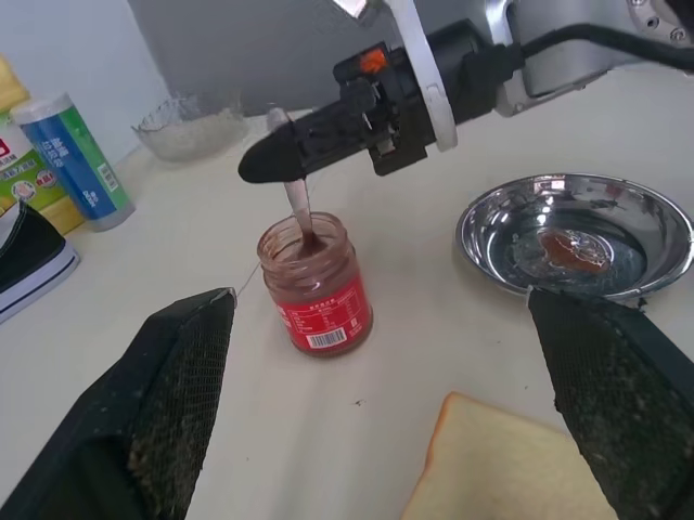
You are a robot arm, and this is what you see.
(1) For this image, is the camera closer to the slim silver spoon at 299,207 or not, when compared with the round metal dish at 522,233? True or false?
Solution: true
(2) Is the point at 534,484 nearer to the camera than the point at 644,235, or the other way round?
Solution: Should be the point at 534,484.
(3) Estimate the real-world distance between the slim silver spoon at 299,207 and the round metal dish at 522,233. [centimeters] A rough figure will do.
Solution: About 17 cm apart.
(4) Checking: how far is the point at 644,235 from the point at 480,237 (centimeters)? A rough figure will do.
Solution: That's roughly 10 cm.
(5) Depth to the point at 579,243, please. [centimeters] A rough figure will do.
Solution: Maybe 30 cm.
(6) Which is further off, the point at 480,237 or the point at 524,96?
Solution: The point at 480,237 sits farther back.
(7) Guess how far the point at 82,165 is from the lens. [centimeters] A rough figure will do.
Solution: Depth: 47 cm.
